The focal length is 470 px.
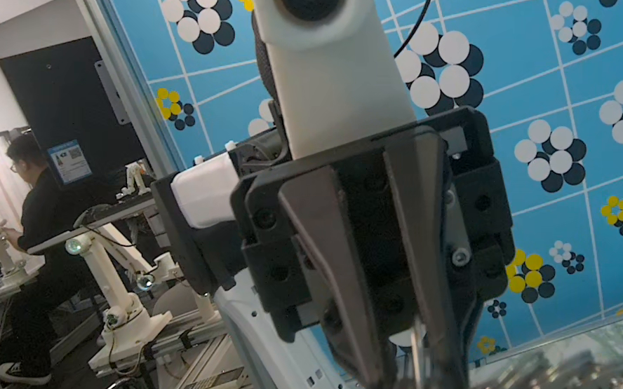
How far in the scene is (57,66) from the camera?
0.913 m

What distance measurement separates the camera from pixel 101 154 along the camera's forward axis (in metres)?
0.972

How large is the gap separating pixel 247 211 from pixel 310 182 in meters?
0.033

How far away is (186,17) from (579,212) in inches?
27.25

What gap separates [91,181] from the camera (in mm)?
976

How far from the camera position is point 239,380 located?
1.039m

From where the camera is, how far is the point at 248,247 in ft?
0.624

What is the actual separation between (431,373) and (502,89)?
663mm

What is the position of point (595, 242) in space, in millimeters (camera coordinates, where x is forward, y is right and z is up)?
(708, 465, -77)

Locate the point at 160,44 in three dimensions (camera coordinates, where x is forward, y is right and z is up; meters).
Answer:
(0.799, -0.230, 0.229)

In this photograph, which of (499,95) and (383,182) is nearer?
(383,182)

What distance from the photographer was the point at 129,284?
146.1 cm

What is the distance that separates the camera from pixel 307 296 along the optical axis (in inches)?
7.73

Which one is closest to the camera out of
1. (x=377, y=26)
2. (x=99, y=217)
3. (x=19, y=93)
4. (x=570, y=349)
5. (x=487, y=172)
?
(x=377, y=26)

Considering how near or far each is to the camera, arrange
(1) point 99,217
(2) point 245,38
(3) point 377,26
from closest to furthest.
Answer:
(3) point 377,26, (2) point 245,38, (1) point 99,217

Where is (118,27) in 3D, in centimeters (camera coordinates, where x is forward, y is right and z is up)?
(80.5, -29.3, 25.3)

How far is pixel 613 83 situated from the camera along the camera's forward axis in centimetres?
63.0

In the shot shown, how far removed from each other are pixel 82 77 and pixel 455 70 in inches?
26.20

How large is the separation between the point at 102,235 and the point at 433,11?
1.039 metres

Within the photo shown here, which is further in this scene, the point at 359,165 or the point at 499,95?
the point at 499,95

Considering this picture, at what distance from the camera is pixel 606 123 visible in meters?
0.650

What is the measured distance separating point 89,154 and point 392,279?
89.6cm
